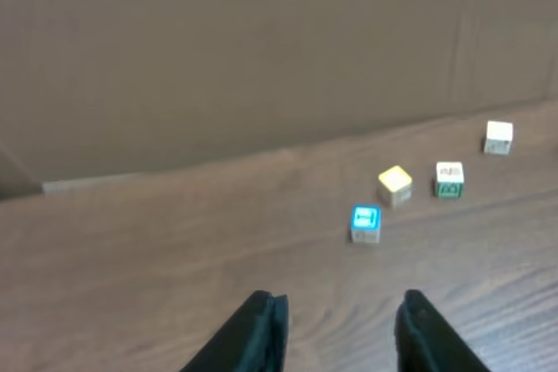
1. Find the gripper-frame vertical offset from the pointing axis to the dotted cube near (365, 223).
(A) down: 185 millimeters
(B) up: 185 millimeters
(A)
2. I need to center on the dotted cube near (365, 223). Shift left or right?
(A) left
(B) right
(B)
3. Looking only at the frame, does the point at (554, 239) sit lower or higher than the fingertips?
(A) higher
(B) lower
(A)
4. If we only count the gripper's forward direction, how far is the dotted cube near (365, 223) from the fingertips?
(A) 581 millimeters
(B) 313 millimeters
(B)
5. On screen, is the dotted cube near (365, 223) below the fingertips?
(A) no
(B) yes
(A)
